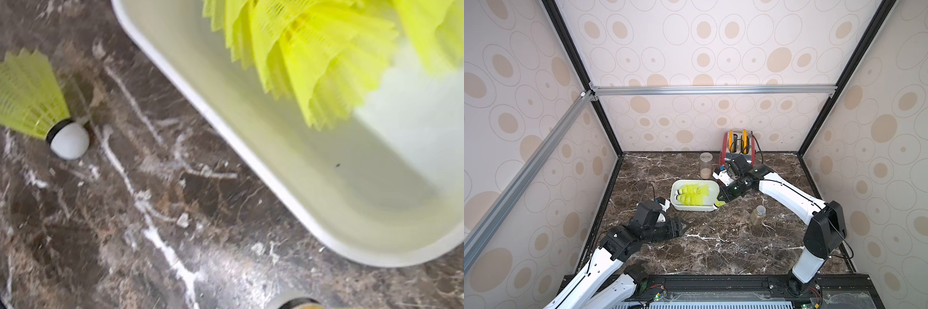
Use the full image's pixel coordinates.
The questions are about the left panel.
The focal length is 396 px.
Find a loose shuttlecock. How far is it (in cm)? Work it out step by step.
Position in the image: (31, 102)
Endpoints: (22, 132), (54, 71)
Span in the image = √((54 - 22)² + (132 - 71)²) = 69 px
Physical span ≈ 5.2 cm
Depth = focal length · physical span / span in the image = 396 · 5.2 / 69 = 29.8 cm
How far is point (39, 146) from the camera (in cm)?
34.9
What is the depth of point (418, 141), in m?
0.23
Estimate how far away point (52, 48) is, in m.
0.34
